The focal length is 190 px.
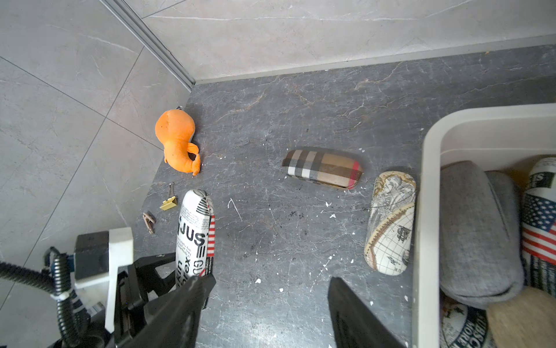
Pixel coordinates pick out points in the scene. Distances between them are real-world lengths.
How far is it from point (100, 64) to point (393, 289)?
874 mm

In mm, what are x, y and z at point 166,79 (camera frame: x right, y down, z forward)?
(-384, -335, 741)

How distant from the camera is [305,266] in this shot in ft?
1.235

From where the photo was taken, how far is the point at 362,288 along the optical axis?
12.88 inches

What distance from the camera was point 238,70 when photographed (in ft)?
2.194

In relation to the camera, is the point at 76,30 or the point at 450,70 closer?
the point at 450,70

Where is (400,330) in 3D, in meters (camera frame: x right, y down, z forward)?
(0.200, 0.218, 0.291)

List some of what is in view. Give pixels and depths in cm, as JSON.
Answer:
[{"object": "plaid case", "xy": [323, 168], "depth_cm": 38.6}, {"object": "floor", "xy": [271, 235], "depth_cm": 42.6}]

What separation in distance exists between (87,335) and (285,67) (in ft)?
2.089

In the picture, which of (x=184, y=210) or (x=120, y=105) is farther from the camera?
(x=120, y=105)

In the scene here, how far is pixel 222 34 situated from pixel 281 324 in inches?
27.09

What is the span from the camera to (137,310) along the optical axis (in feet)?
0.728

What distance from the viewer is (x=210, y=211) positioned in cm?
23.6

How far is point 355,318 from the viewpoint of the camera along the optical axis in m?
0.069

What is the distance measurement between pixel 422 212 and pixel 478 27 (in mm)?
423

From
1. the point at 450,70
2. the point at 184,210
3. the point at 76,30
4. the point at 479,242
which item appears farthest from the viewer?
the point at 76,30

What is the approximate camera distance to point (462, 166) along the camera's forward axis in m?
0.231

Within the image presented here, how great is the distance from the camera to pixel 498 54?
0.358 meters
